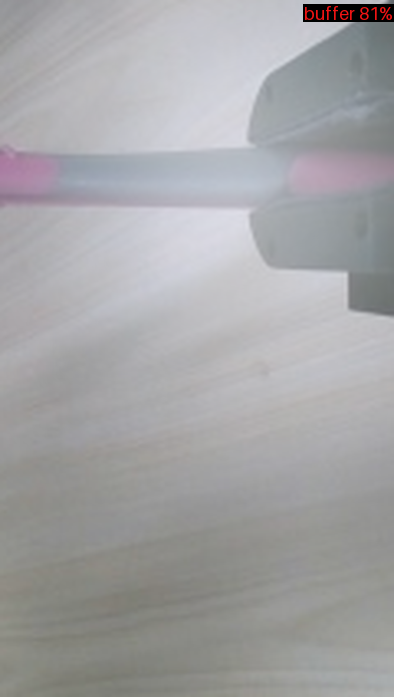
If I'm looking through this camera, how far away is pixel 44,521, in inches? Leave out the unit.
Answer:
11.6
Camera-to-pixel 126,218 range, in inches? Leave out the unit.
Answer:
9.4
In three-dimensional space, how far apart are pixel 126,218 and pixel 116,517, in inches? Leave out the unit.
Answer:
4.2
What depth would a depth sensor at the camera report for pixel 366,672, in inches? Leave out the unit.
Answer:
8.7
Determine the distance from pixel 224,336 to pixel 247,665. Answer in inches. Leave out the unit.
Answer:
4.2
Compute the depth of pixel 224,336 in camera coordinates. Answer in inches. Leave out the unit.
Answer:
8.9
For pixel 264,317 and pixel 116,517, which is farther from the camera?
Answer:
pixel 116,517
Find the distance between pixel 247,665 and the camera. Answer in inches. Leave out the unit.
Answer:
9.7
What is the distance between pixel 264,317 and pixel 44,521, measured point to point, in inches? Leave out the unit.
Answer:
5.3
